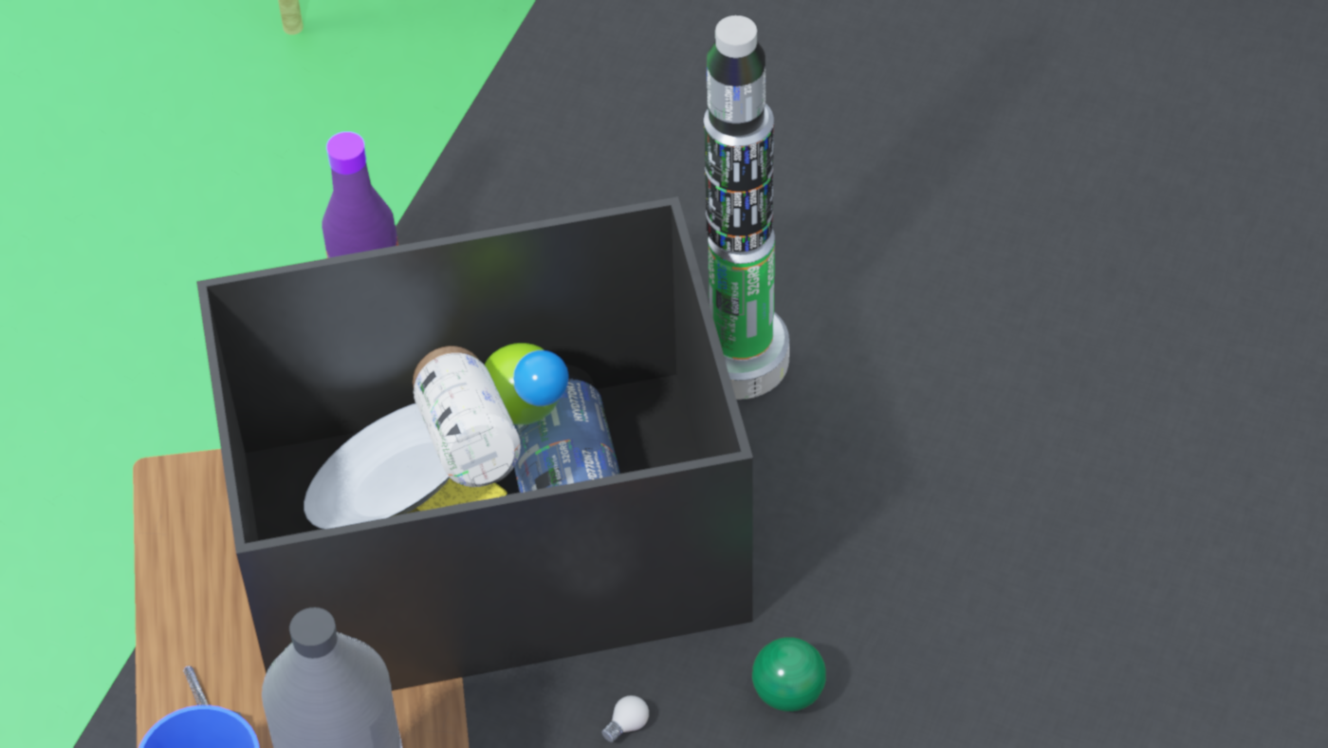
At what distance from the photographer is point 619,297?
2.342 meters

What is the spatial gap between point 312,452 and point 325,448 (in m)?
0.011

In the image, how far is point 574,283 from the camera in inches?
91.17

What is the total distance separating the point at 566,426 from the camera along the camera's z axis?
90.76 inches

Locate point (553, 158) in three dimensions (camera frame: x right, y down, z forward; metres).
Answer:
(-0.099, -0.194, 2.596)

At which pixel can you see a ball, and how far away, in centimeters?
(541, 378), 222.5 centimeters

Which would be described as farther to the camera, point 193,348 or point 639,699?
point 193,348

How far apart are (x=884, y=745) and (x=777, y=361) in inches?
14.12

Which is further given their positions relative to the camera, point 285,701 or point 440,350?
point 440,350

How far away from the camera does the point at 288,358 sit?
91.09 inches

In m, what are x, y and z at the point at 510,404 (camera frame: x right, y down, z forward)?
(-0.120, 0.024, 2.271)

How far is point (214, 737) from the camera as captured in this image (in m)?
2.157

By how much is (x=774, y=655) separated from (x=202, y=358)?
1.633m

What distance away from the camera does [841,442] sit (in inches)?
94.25

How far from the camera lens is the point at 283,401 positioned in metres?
2.354

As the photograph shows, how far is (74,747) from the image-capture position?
2232 mm

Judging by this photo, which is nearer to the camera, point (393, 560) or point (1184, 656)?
point (393, 560)

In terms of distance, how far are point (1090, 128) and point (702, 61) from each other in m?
0.360
